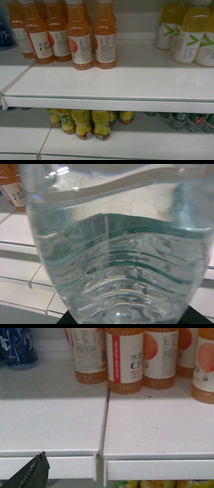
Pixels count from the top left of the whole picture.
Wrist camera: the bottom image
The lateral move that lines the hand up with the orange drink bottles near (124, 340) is 1 centimeter to the left.
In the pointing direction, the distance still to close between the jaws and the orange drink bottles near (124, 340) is 31 centimeters.
